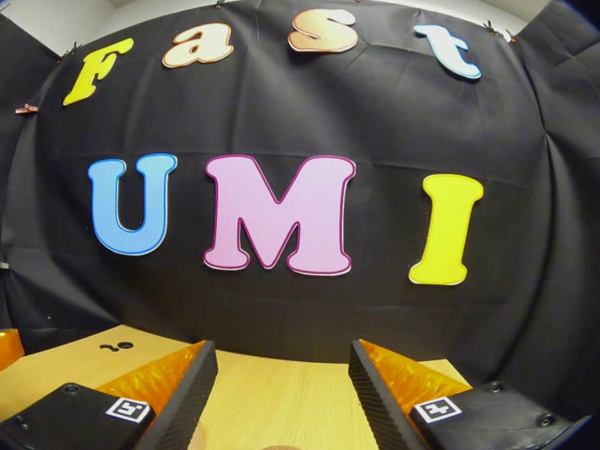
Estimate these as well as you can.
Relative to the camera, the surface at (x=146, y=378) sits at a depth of 9 centimeters.
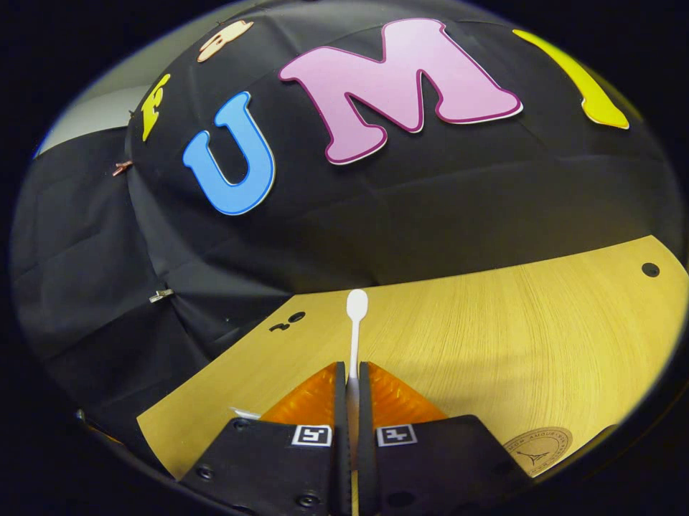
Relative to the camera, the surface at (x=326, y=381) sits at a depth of 11 centimeters.
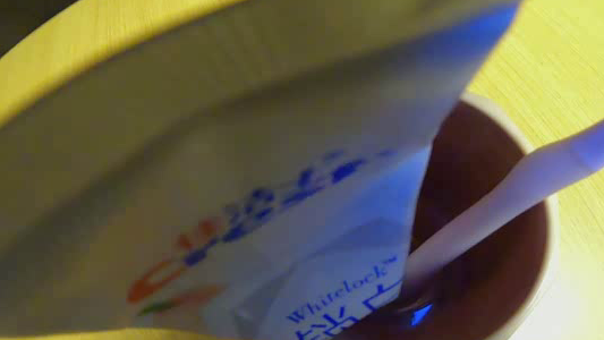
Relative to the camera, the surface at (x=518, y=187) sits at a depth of 7 centimeters.
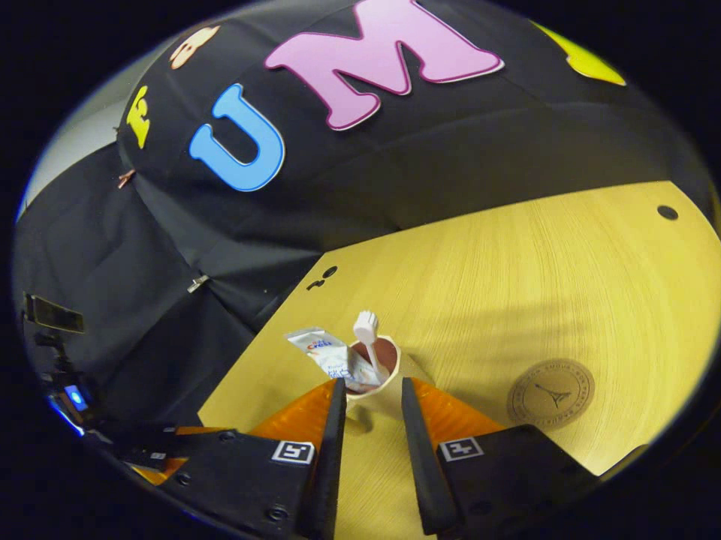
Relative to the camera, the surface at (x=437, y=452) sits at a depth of 6 centimeters.
